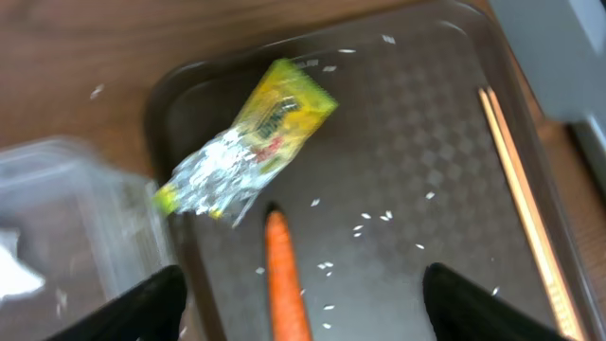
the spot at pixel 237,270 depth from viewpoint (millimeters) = 238
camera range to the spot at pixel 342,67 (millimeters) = 257
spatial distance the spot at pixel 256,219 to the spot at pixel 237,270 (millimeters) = 42
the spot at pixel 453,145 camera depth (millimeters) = 258
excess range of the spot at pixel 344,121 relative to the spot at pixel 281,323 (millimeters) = 37
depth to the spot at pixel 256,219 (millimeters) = 242
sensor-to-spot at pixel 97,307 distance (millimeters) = 229
